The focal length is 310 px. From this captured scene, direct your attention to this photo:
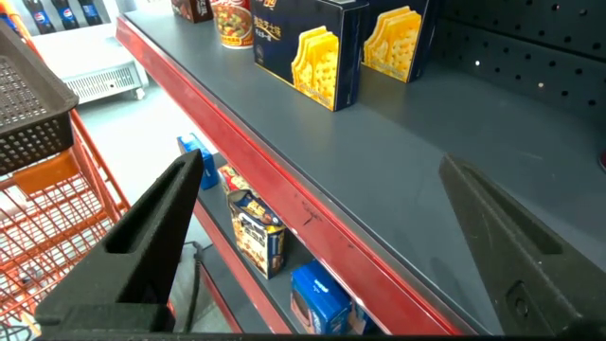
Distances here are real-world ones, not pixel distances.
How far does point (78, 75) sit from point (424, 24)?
1.929 metres

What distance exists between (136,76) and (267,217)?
1727 mm

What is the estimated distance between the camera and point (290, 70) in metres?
0.396

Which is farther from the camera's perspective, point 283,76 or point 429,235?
point 283,76

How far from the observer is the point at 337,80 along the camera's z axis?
343 millimetres

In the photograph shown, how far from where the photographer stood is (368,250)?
0.245 metres

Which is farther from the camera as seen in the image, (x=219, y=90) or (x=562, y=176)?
(x=219, y=90)

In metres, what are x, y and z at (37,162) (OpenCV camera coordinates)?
(-0.421, -0.009, 0.492)

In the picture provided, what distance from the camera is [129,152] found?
160.5 centimetres

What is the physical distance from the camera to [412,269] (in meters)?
0.230

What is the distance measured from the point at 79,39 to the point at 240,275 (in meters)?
1.674

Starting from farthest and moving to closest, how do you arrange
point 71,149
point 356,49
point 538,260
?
point 71,149
point 356,49
point 538,260

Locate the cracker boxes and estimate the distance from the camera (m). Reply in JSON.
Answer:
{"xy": [312, 47], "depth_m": 0.344}

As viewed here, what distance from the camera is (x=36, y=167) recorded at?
488 millimetres

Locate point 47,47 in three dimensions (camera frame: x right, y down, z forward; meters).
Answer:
(-1.272, -0.602, 1.551)

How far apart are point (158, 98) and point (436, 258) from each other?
1992mm

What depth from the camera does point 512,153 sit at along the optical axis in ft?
1.058

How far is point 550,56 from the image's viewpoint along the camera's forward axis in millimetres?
363
